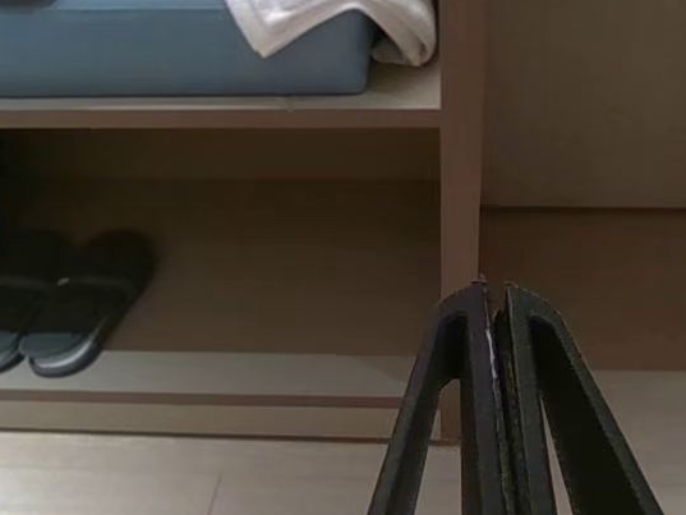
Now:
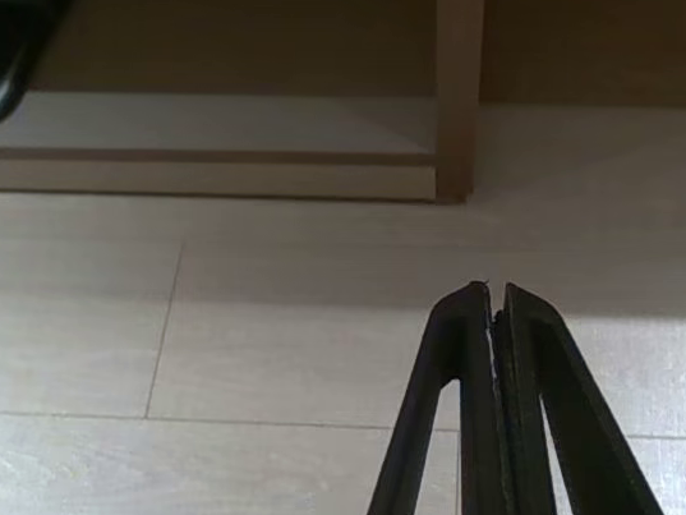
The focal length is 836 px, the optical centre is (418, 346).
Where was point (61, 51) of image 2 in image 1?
[135, 322]
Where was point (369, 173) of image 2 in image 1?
[384, 415]
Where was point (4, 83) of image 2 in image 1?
[87, 342]
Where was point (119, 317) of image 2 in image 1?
out of view
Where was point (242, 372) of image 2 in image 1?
out of view
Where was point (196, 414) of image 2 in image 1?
out of view
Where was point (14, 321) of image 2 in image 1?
out of view
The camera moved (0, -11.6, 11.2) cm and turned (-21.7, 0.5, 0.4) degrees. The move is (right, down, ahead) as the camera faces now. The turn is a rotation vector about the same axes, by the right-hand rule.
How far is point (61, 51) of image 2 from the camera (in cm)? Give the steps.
Match in image 1: (135, 322)
Lens distortion: small
Corrected for the turn = (135, 322) rotated by (21.7, -0.5, -0.4) degrees = (100, -13)
Parallax in y = -13 - 51 = -64 px
Pixels from centre = -13 - 346 = -359 px
Depth = (focal length · move down - pixels from centre · move ahead) / parallax = (836 · (-11.6) - (-359) · 11.2) / (-64) = (-9697.6 - (-4020.8)) / (-64) = -5676.8 / (-64) = 88.7 cm
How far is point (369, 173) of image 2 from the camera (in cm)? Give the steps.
Match in image 1: (384, 415)
Lens distortion: small
Corrected for the turn = (384, 415) rotated by (21.7, -0.5, -0.4) degrees = (374, 91)
Parallax in y = 91 - 173 = -82 px
Pixels from centre = 91 - 346 = -255 px
Depth = (focal length · move down - pixels from centre · move ahead) / parallax = (836 · (-11.6) - (-255) · 11.2) / (-82) = (-9697.6 - (-2856)) / (-82) = -6841.6 / (-82) = 83.4 cm
